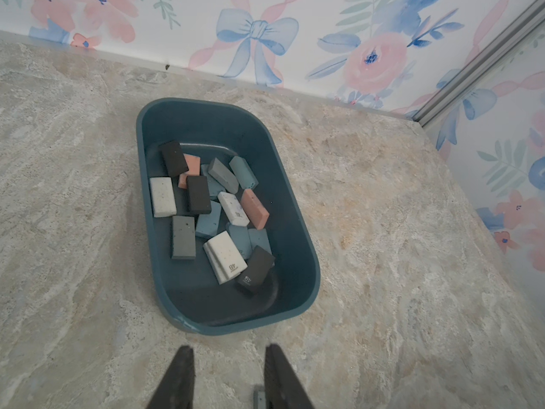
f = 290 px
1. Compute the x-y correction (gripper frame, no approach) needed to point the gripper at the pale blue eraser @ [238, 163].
10 millimetres to the right / 51 millimetres down
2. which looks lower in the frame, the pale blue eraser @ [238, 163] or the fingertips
the fingertips
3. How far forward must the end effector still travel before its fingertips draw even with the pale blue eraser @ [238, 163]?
about 295 millimetres
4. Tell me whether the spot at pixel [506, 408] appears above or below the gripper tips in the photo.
below
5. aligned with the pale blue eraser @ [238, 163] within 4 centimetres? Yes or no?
no
